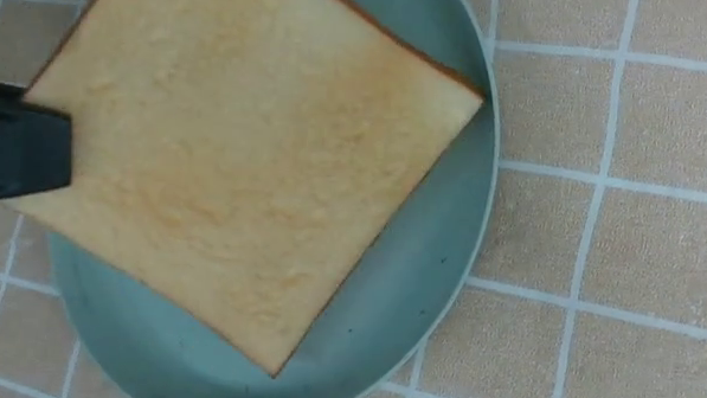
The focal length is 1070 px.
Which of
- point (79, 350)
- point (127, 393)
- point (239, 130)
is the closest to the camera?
point (239, 130)

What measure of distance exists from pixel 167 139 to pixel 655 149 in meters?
0.151

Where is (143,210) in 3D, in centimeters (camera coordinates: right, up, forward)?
(-6.4, -0.3, 33.1)

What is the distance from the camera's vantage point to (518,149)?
14.00 inches

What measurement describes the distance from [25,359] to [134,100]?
0.168 m

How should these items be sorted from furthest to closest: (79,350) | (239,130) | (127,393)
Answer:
(79,350) → (127,393) → (239,130)

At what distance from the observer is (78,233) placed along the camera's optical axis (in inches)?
12.99

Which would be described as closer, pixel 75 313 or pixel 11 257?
pixel 75 313

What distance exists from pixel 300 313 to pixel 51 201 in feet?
0.276

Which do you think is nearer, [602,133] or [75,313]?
[602,133]

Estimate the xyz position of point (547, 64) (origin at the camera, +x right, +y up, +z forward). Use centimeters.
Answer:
(6.5, 4.5, 35.7)

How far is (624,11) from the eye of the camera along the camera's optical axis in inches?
13.67

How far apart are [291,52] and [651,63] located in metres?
0.115

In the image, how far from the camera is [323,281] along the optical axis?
0.345 metres

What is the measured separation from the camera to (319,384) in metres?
0.362

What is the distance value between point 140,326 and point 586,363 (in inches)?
6.72

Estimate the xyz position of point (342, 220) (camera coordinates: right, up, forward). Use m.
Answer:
(-0.003, -0.007, 0.340)

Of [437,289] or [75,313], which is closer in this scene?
[437,289]

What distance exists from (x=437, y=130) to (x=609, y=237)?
63mm

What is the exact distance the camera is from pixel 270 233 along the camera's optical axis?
33.9cm

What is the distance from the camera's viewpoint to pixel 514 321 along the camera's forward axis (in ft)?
1.126

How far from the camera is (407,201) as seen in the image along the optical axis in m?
0.365

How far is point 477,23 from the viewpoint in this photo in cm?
35.7
